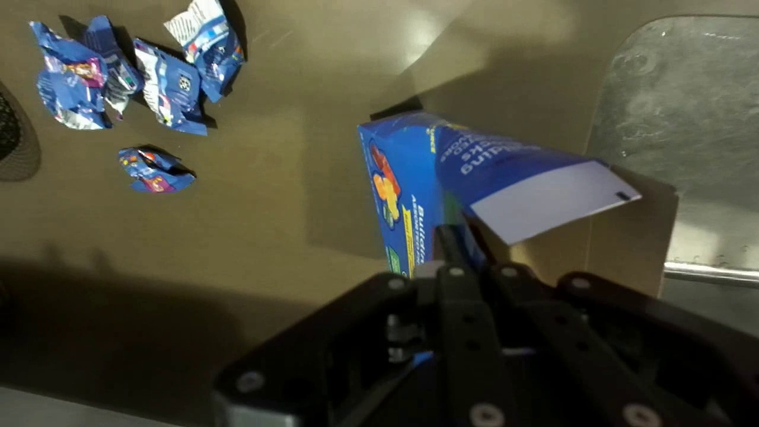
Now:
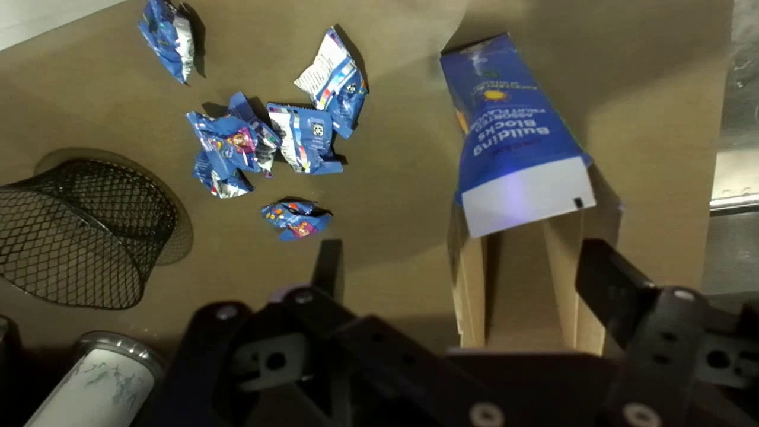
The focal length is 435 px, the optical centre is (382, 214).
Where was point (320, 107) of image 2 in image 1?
[189, 59]
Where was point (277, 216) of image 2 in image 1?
[130, 163]
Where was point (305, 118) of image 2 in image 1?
[173, 68]
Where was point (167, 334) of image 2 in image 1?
[2, 253]
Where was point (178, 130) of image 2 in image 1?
[23, 37]
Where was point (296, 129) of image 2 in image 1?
[162, 76]
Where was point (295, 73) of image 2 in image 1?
[168, 14]
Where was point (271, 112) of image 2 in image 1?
[137, 50]
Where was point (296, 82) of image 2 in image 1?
[166, 24]
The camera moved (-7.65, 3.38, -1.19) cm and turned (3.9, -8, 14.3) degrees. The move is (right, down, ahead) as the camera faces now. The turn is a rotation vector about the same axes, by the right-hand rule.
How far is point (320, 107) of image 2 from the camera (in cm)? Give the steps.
In image 1: (189, 59)
Lens distortion: small
With the camera's turn undone = (189, 59) rotated by (-3.9, 8, -14.3) degrees = (234, 140)
Shift in x = 234 - 320 = -86 px
Pixels from centre = 234 - 382 = -148 px
Depth = (focal length * move right - pixels from centre * move ahead) / shift = (435 * (-7.65) - (-148) * (-1.19)) / (-86) = (-3327.75 - 176.12) / (-86) = -3503.87 / (-86) = 40.7 cm
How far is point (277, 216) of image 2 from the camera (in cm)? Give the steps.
In image 1: (130, 163)
Lens distortion: small
With the camera's turn undone = (130, 163) rotated by (-3.9, 8, -14.3) degrees = (204, 247)
Shift in x = 204 - 277 = -73 px
Pixels from centre = 204 - 382 = -178 px
Depth = (focal length * move right - pixels from centre * move ahead) / shift = (435 * (-7.65) - (-178) * (-1.19)) / (-73) = (-3327.75 - 211.82) / (-73) = -3539.57 / (-73) = 48.5 cm
